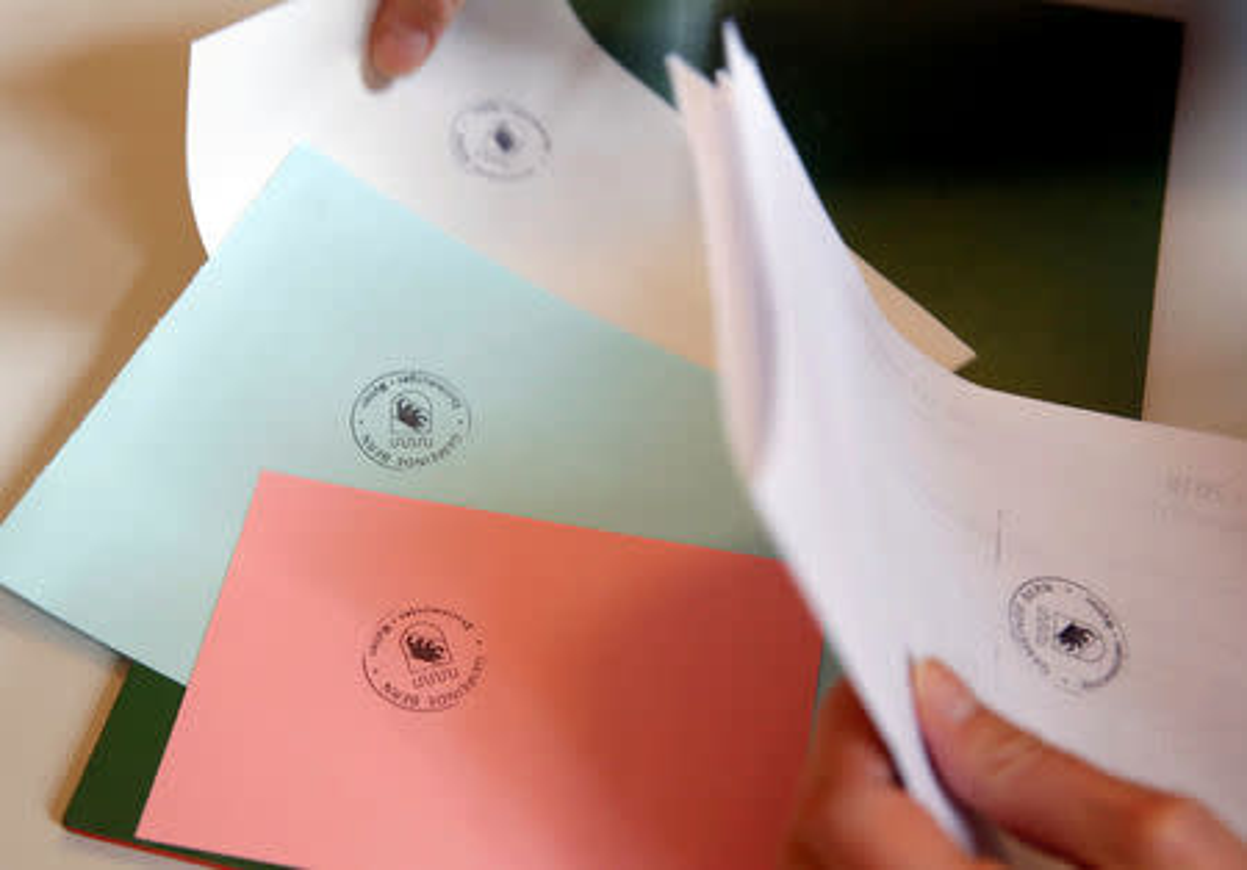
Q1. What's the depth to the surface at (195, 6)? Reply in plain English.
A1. Measured from the camera, the surface at (195, 6) is 529 millimetres away.

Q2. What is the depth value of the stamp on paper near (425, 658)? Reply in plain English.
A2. The range from the camera to the stamp on paper near (425, 658) is 433 millimetres.

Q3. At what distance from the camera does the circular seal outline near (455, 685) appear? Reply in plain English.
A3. Judging by eye, the circular seal outline near (455, 685) is 432 millimetres from the camera.

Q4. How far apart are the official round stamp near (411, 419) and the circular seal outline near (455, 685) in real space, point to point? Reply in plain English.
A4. Taking depth into account, the official round stamp near (411, 419) and the circular seal outline near (455, 685) are 75 millimetres apart.

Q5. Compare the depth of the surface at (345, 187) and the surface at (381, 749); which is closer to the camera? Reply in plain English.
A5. Out of the surface at (345, 187) and the surface at (381, 749), closest to the camera is the surface at (381, 749).

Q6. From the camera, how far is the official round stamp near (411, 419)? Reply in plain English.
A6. Measured from the camera, the official round stamp near (411, 419) is 465 millimetres away.

